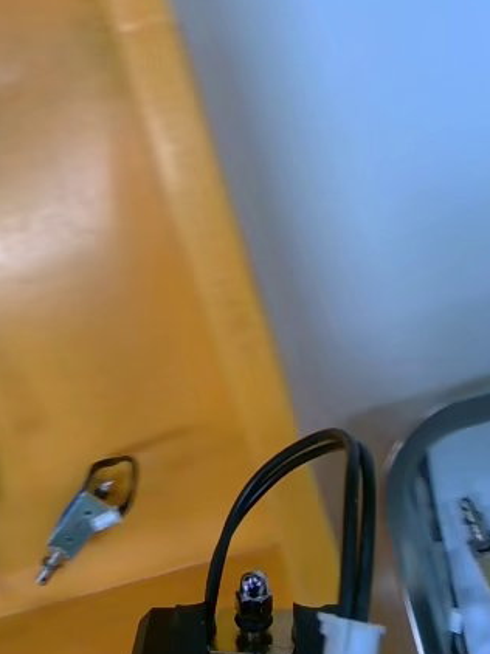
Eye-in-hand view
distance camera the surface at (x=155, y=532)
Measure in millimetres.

That's 265 millimetres.

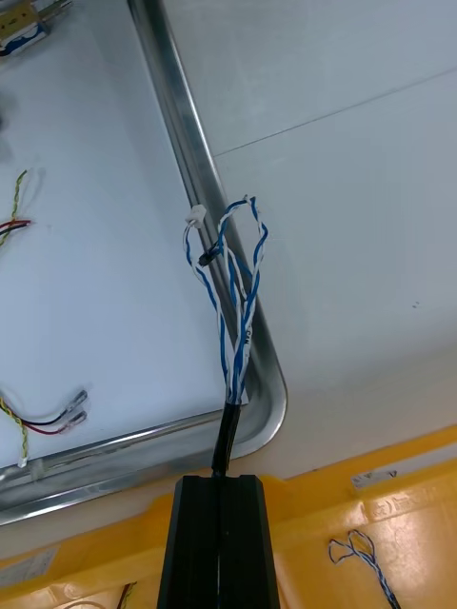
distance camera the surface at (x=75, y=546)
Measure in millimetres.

That's 264 millimetres.

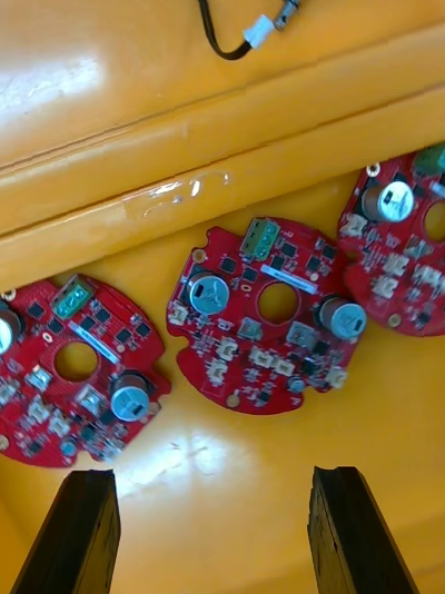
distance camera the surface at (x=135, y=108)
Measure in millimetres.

That's 173 millimetres.

